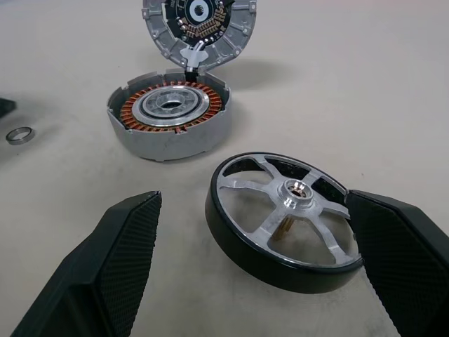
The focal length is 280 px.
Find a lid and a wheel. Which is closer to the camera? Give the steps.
Lid: at (200, 34), depth ≈ 23.3 cm
Wheel: at (303, 194), depth ≈ 14.3 cm
Comparison: 14.3 < 23.3
Closer to the camera: wheel
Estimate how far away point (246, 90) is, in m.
0.27
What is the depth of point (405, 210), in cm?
7.5
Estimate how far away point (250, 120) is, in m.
0.24
